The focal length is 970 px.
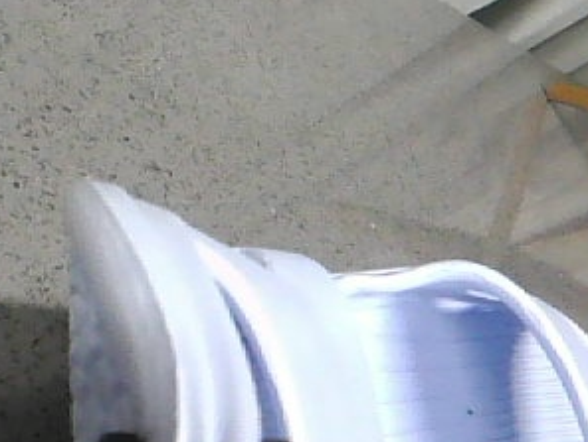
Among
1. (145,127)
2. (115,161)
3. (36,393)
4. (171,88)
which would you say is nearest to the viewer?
(36,393)

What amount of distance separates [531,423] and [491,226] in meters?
0.396

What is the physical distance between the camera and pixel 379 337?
0.287 meters

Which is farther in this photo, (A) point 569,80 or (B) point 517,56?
(A) point 569,80

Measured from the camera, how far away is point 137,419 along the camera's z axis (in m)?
0.109

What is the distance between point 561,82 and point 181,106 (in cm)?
69.1

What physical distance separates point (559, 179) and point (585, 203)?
0.049 meters

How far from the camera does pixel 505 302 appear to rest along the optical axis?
31.0 cm

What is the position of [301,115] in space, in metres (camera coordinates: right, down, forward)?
(0.004, -0.057, 0.535)

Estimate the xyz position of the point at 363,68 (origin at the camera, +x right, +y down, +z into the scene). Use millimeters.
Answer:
(44, -99, 642)

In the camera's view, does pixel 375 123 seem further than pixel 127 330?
Yes

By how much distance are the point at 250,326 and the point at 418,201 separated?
0.474m

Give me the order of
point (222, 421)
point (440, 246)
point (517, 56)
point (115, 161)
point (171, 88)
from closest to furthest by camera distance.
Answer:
point (222, 421), point (115, 161), point (171, 88), point (440, 246), point (517, 56)

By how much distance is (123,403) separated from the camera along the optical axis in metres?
0.114

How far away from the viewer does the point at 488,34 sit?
0.936m

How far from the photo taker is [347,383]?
0.152m

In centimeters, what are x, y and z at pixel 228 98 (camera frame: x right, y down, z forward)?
(-3.2, -6.0, 47.9)

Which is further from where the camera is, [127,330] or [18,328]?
[18,328]

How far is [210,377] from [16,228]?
226 millimetres

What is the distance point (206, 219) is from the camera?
0.413 meters

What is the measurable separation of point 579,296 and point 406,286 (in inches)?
19.86

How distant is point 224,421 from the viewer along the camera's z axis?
0.106 meters

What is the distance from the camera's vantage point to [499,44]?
95.4cm
